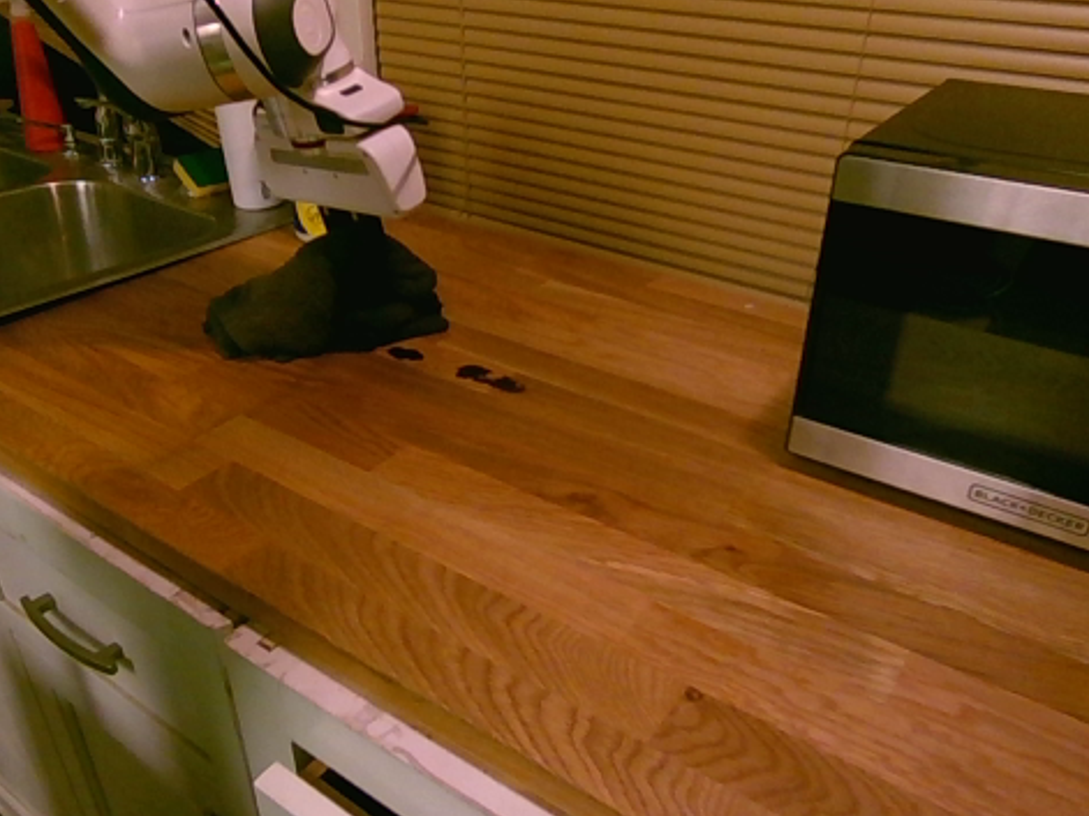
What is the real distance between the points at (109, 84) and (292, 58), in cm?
14.0
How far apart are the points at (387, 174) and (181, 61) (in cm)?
17.8
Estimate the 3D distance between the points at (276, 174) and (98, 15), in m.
0.26
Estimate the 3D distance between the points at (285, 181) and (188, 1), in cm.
23.7
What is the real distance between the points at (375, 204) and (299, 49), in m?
0.16
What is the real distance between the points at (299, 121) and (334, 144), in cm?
3.4
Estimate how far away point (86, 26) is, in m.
0.64
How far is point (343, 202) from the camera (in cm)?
83.4
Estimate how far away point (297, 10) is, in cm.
66.2
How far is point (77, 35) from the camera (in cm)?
63.9
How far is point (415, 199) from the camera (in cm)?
79.0
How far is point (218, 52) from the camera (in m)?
0.66
